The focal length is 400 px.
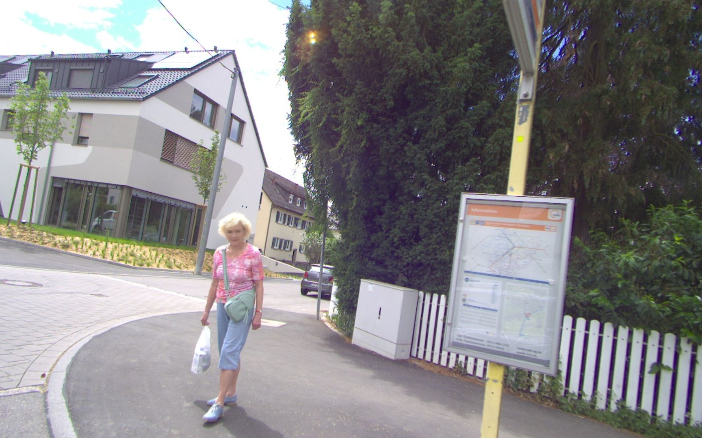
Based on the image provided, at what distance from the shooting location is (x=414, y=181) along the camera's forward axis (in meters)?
6.63

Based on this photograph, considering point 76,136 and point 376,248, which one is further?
point 76,136

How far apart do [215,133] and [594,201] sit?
23.5 m

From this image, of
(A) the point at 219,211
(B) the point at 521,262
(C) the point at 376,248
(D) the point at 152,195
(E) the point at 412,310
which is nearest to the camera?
(B) the point at 521,262

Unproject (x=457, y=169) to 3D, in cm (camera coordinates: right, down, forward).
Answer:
(163, -73, 627)

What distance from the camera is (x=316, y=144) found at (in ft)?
23.1

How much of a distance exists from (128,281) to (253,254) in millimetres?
9890

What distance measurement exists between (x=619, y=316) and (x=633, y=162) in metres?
4.15

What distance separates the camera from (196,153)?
24.7 m

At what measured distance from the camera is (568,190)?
21.7 feet

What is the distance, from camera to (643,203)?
24.1 feet

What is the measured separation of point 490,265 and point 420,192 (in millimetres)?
4247

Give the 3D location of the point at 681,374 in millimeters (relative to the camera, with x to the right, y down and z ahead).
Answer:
(3991, 1821, 4912)

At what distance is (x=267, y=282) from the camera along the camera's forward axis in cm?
356

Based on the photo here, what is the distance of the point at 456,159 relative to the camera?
246 inches

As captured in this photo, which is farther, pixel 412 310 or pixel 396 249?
pixel 396 249

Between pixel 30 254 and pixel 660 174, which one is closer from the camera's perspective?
pixel 660 174

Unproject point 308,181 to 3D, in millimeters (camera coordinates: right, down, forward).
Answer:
(-895, -760, 8564)

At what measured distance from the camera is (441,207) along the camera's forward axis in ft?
20.1

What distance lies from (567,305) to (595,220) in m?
5.47

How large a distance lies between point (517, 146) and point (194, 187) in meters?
24.6

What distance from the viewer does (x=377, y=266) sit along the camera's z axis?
7767 millimetres

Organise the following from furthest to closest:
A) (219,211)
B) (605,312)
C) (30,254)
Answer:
(219,211)
(30,254)
(605,312)
